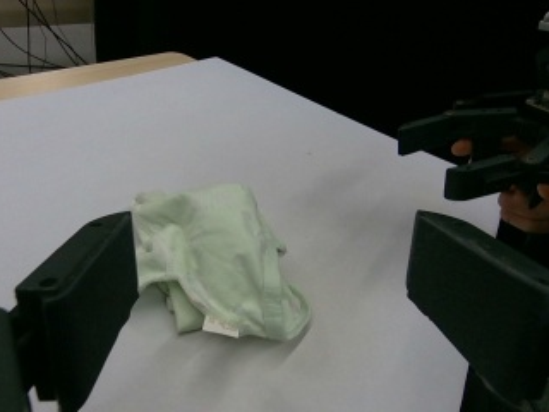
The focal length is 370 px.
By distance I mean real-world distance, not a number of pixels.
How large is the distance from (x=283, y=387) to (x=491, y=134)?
0.789ft

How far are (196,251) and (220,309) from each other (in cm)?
4.3

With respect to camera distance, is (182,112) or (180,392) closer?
(180,392)

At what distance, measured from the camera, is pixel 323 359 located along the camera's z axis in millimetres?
257

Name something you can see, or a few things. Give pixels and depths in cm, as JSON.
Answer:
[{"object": "cloth", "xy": [218, 258], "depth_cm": 24.5}]

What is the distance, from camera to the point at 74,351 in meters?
0.064

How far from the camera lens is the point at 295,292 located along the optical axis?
0.934ft

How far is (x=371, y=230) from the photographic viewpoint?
1.249 ft

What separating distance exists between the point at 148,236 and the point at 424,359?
22.0 centimetres

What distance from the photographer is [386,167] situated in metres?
0.492

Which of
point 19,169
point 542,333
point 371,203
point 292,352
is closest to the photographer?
point 542,333

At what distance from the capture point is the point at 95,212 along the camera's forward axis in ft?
1.000

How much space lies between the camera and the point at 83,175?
1.103ft

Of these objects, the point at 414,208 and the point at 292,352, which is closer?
the point at 292,352

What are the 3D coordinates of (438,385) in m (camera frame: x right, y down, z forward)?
(0.112, 0.123, 0.265)

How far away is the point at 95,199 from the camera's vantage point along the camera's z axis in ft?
1.035

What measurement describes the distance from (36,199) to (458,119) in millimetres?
348

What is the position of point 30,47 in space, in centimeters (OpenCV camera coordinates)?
(-132.6, -86.3, 190.3)
